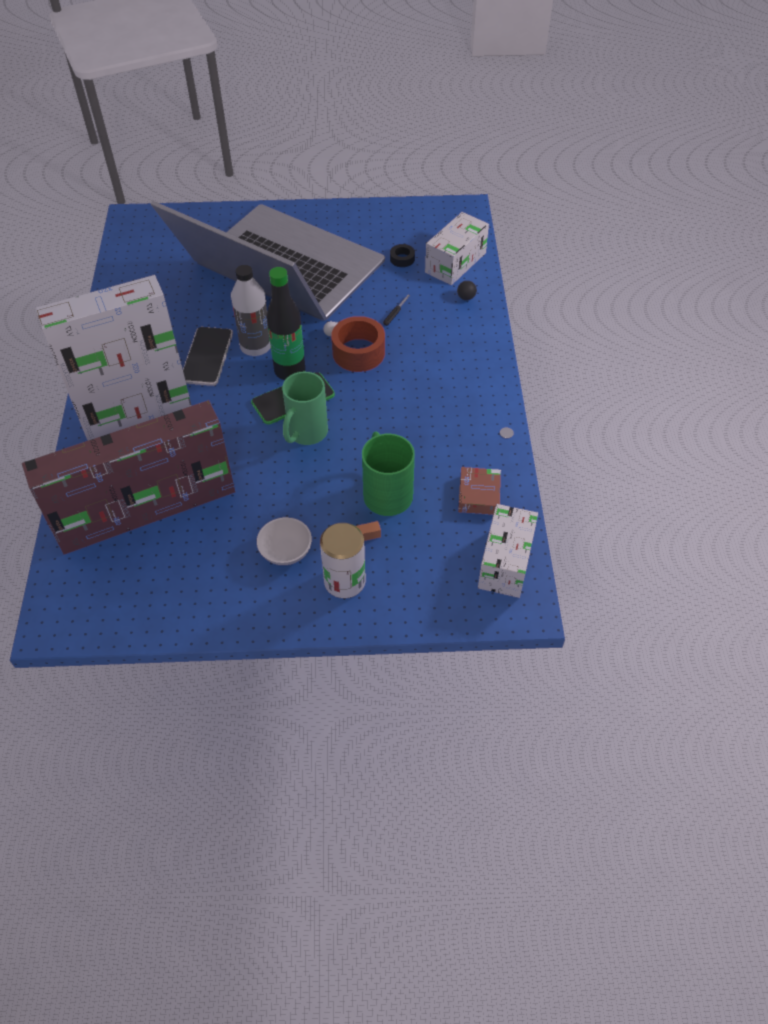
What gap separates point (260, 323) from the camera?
1718mm

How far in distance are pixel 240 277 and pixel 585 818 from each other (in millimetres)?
1262

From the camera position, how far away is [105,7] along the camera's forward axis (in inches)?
115.27

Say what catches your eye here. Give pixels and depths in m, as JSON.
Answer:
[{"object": "bottle", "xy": [284, 327], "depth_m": 1.628}]

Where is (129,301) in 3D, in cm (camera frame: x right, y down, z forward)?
(-40.2, -33.3, 145.6)

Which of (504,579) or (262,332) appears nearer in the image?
(504,579)

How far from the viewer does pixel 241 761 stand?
1.955m

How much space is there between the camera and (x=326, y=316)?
1825mm

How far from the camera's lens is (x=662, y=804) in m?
1.899

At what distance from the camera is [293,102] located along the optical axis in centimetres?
343.9

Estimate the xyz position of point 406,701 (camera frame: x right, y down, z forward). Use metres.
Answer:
(0.050, 0.418, 2.034)

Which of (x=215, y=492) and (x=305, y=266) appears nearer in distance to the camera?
(x=215, y=492)

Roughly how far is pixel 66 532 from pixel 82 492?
92 millimetres

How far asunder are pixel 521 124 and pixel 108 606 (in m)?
2.627

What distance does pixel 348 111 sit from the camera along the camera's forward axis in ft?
11.164

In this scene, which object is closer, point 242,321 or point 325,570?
point 325,570

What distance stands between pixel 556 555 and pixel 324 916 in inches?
38.85

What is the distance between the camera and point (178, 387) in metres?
1.630
